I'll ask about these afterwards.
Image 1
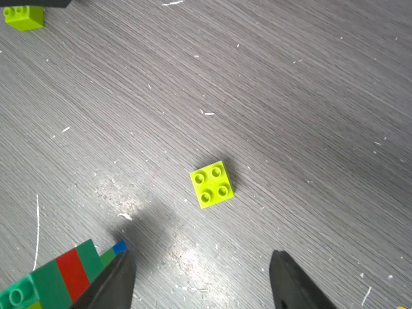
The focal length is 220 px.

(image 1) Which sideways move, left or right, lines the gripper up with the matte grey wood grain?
right
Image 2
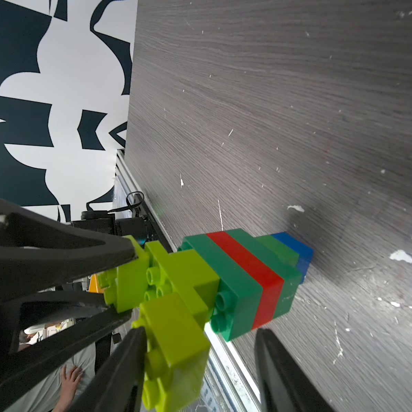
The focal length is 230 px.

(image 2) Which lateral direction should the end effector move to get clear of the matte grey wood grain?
left
